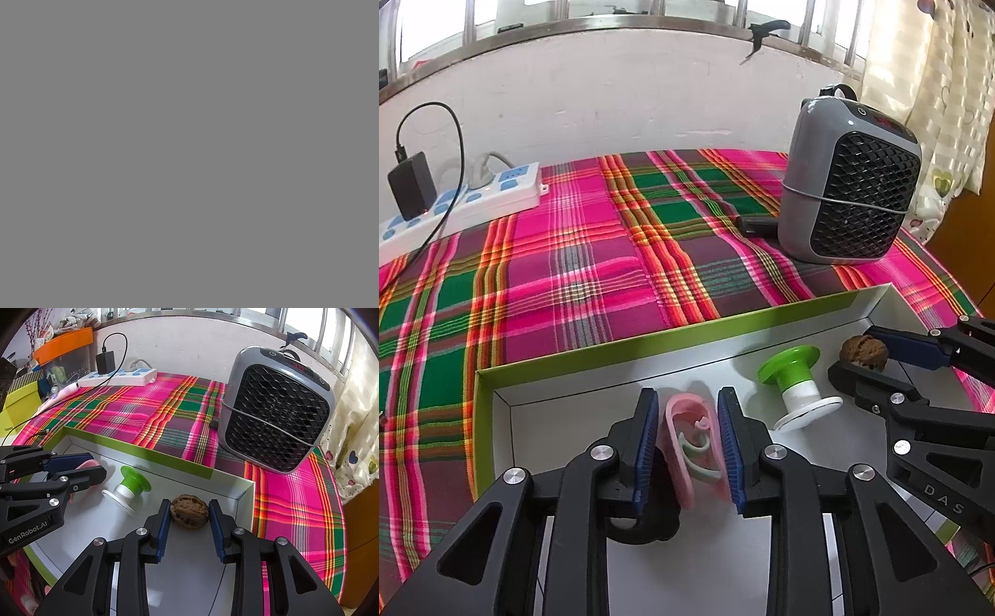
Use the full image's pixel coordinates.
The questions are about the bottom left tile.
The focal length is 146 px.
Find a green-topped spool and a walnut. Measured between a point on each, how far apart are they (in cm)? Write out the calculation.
Green-topped spool: at (130, 485), depth ≈ 11.2 cm
Walnut: at (189, 514), depth ≈ 10.2 cm
Difference in the image plane ≈ 5.2 cm
Depth difference = 11.2 − 10.2 = 1.0 cm
Straight-line distance = √(difference in the image plane² + depth difference²) = √(5.2² + 1.0²) = 5.3 cm
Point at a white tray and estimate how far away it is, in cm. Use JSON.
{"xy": [232, 495], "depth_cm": 13.4}
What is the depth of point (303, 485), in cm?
16.1
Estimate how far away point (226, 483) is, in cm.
12.3
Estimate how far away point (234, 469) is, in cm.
16.3
